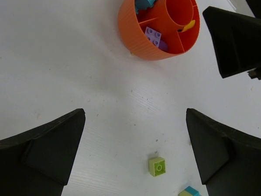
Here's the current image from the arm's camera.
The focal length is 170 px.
Exercise: find the lateral displacement from the fingertips to the orange-red dish at (x=131, y=34).
Left 0.4 in.
how far in front of the tool tip is the lime green brick at (x=157, y=166), along the approach
Around 1.1 in.
how far forward must the claw go to be level with the orange-red dish at (x=131, y=34)
Around 7.4 in.
left or right for the lime green brick at (x=157, y=166)
Right.
